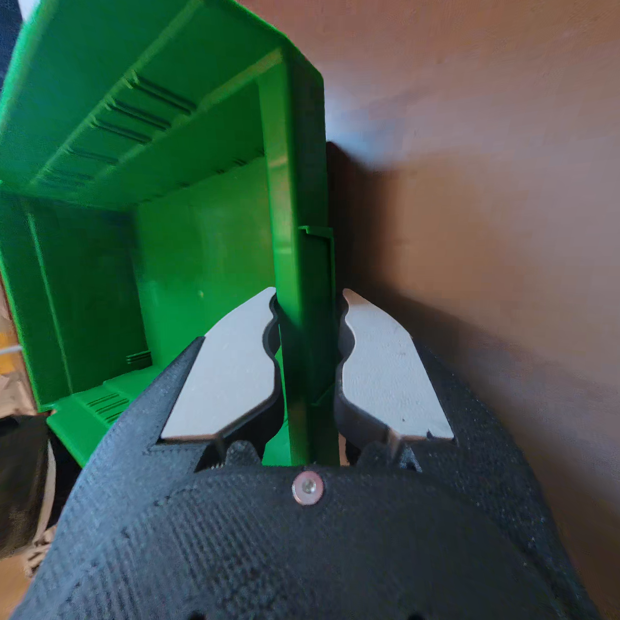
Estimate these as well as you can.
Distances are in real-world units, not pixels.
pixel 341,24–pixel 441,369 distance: 6.7in
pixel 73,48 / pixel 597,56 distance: 7.3in
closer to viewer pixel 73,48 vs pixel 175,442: pixel 175,442
